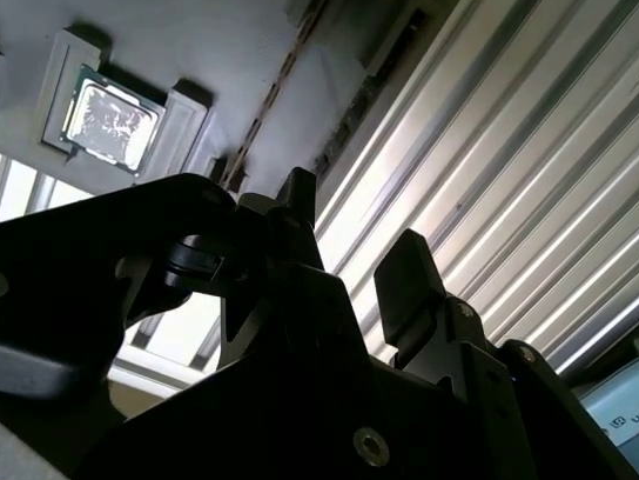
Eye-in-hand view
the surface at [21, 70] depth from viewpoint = 20 cm
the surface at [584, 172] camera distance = 24 cm
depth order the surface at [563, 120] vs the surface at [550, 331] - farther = The surface at [550, 331]
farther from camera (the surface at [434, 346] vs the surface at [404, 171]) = The surface at [404, 171]
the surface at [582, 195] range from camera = 25 cm
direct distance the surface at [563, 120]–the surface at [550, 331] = 14 cm
